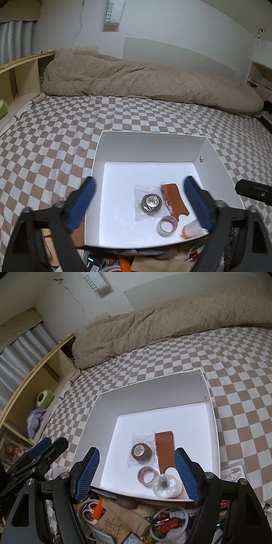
The straight-line distance between the white box at (x=150, y=146) and the bagged brown tape roll at (x=151, y=202) is 15.3 cm.
The straight-line distance between the checkered bed at (x=45, y=146) and the small bottle at (x=191, y=229) is 50.5 cm.
The straight-line distance between pixel (x=79, y=84) and pixel (x=69, y=44) is 50.8 cm.
The straight-line distance between pixel (x=143, y=32) and pixel (x=218, y=237) is 115.1 cm.
